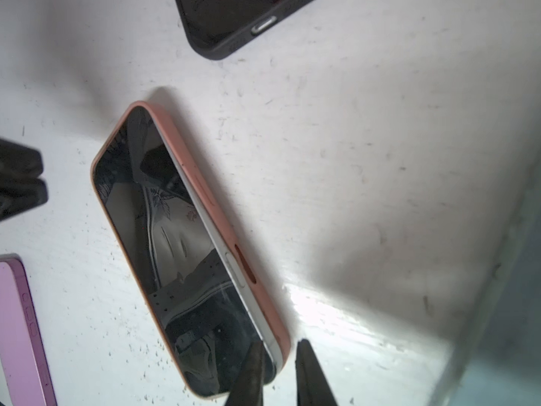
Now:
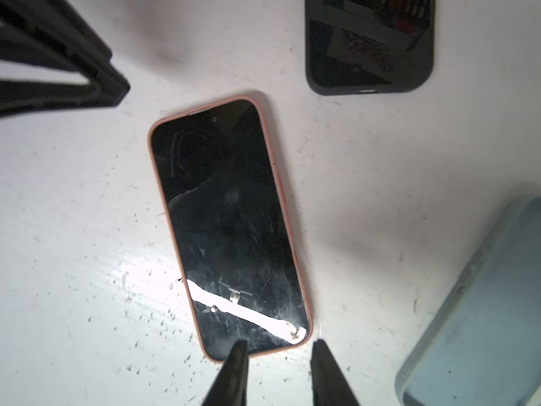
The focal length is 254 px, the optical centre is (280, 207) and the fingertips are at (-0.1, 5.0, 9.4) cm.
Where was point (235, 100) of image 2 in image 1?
[130, 111]
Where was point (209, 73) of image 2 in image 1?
[122, 93]
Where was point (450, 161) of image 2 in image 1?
[419, 66]
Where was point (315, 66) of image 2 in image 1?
[196, 27]
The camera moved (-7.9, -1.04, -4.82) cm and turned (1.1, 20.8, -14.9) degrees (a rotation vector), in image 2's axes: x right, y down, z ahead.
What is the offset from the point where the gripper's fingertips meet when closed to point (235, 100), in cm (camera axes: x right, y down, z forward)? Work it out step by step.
Same point in image 1: (130, 111)
Lens distortion: small
Corrected for the turn = (130, 111) rotated by (-1.1, -20.8, 14.9) degrees = (13, 24)
Shift in x = 13 - 235 = -222 px
Pixels from centre = 13 - 280 = -267 px
Depth = (focal length * move right - pixels from centre * move ahead) / shift = (254 * (-7.9) - (-267) * (-4.82)) / (-222) = (-2006.6 - 1286.94) / (-222) = -3293.54 / (-222) = 14.8 cm
Right of the camera ~ -2.6 cm
Down from the camera ~ -5.9 cm
From the fingertips = (right, down, depth) - fingertips = (-2.6, -5.9, 14.8) - (-0.1, 5.0, 9.4) = (-2.5, -10.9, 5.4) cm
Would closing now pinch that exact spot? no
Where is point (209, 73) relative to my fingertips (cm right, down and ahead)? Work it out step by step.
Same point in image 1: (122, 93)
Lens distortion: small
Corrected for the turn = (122, 93) rotated by (-1.1, -20.8, 14.9) degrees = (7, -4)
Shift in x = 7 - 209 = -202 px
Pixels from centre = 7 - 280 = -273 px
Depth = (focal length * move right - pixels from centre * move ahead) / shift = (254 * (-7.9) - (-273) * (-4.82)) / (-202) = (-2006.6 - 1315.86) / (-202) = -3322.46 / (-202) = 16.4 cm
Right of the camera ~ -4.6 cm
Down from the camera ~ -8.2 cm
From the fingertips = (right, down, depth) - fingertips = (-4.6, -8.2, 16.4) - (-0.1, 5.0, 9.4) = (-4.5, -13.2, 7.0) cm
Would closing now pinch that exact spot? no
